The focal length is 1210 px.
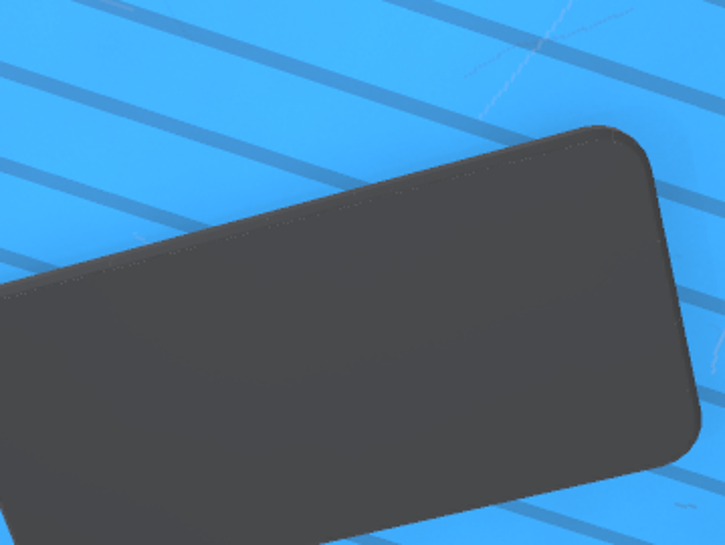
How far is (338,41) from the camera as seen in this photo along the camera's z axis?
24.4 centimetres

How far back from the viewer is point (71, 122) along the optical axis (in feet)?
0.818

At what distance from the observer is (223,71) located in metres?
0.246

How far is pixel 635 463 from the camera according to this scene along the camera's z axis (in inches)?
10.08

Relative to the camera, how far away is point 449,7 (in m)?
0.242

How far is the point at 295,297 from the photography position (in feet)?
0.817

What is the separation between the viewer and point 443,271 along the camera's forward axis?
247mm

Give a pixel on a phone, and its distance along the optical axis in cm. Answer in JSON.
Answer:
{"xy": [332, 366], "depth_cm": 25.3}

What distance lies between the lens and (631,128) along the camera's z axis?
0.247 m
